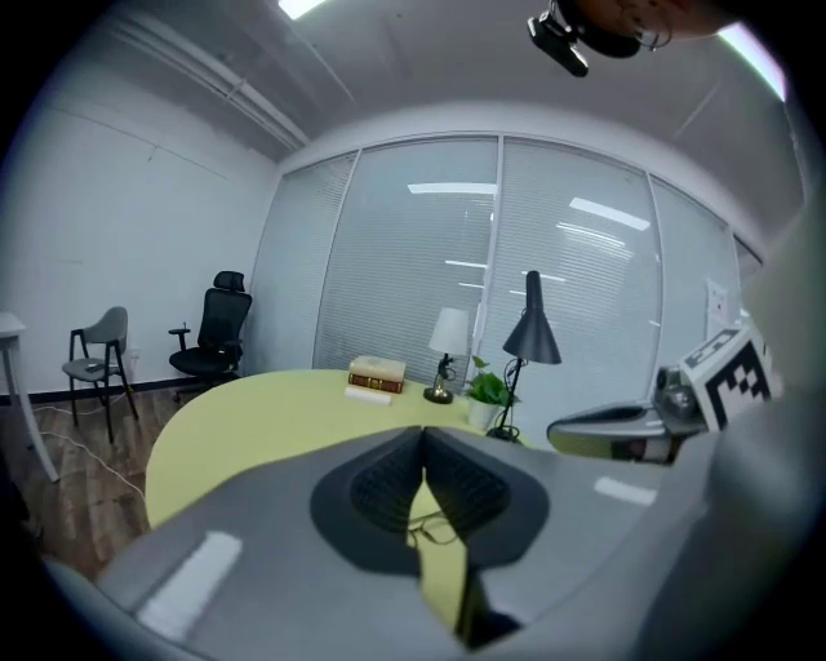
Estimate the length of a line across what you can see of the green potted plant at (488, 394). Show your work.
True size ~ 12.5 cm
Edge pixels: (467, 391), (507, 398)
Size in the image = sqrt((507 - 467)**2 + (398 - 391)**2) = 41 px
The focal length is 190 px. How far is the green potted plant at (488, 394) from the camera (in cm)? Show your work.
Depth = focal length * true size / size in the image = 190 * 12.5 / 41 = 57.9 cm
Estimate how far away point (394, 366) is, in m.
0.829
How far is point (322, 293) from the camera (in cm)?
130.9
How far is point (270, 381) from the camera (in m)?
0.586
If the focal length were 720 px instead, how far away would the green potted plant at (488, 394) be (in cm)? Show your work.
Depth = focal length * true size / size in the image = 720 * 12.5 / 41 = 219.5 cm
